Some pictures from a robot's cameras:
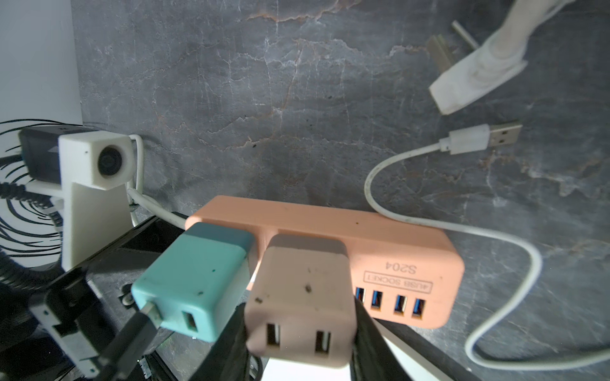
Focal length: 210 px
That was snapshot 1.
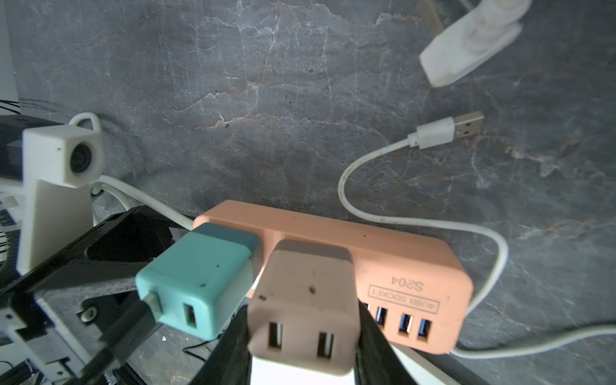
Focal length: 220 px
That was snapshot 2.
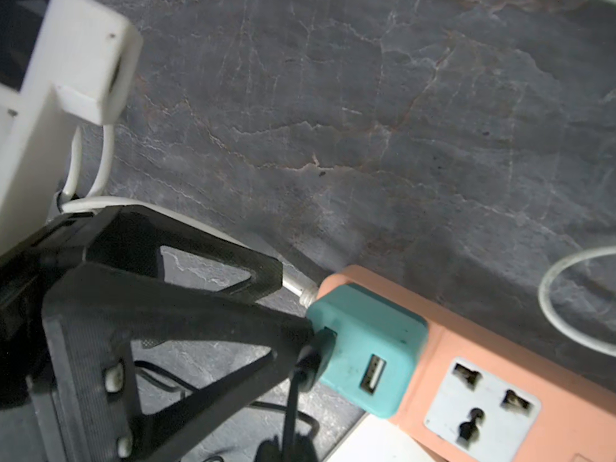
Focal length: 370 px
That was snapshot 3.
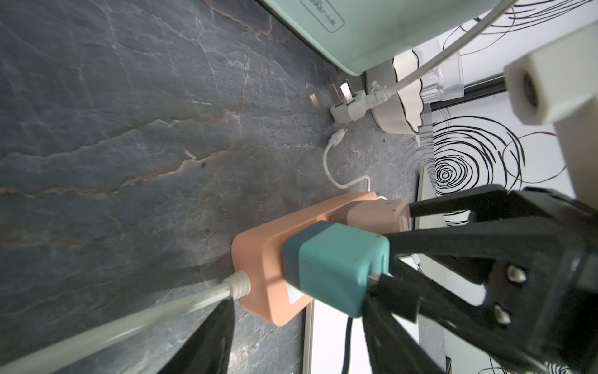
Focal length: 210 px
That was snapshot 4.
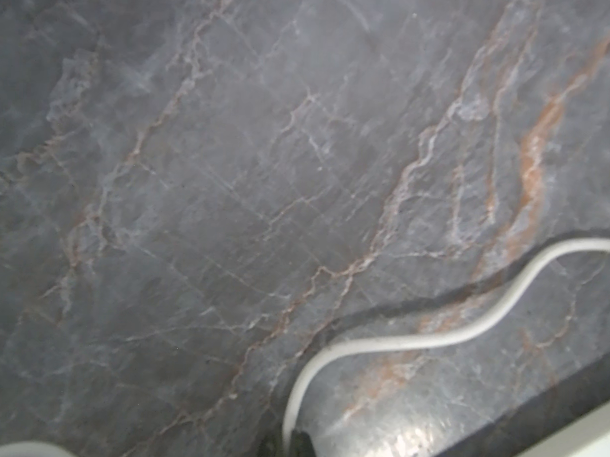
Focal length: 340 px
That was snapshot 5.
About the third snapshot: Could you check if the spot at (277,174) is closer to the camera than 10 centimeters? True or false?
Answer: False
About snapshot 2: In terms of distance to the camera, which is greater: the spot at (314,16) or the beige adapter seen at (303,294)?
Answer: spot at (314,16)
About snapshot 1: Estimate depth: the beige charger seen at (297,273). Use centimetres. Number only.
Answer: 8.8
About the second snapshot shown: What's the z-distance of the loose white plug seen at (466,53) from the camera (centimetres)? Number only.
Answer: 7.9
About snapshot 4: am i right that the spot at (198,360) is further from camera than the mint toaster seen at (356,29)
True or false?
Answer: False
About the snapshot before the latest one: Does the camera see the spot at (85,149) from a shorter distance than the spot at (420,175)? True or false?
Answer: True
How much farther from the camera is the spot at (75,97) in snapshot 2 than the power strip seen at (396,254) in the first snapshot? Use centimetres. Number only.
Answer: 15.7
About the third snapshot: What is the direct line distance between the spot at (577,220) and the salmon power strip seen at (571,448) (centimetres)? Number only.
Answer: 8.4
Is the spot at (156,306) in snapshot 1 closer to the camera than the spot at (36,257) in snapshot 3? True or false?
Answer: True
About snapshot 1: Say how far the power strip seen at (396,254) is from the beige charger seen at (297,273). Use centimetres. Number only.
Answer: 5.7
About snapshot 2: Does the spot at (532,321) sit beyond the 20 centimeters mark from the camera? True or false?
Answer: False
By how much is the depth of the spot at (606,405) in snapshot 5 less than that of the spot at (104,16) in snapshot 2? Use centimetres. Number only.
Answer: 10.9
